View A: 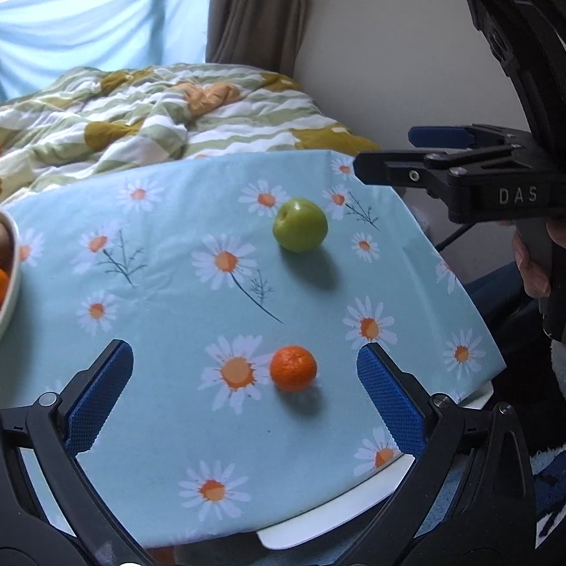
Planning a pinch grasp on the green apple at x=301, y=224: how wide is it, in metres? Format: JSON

{"estimate_m": 0.052}

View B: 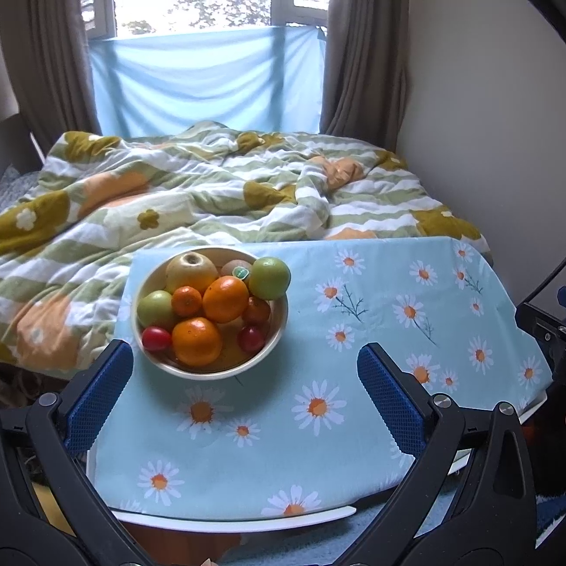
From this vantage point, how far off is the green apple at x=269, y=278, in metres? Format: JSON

{"estimate_m": 0.315}

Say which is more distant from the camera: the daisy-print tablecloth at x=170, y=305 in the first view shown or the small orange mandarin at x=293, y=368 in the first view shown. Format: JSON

{"estimate": "daisy-print tablecloth"}

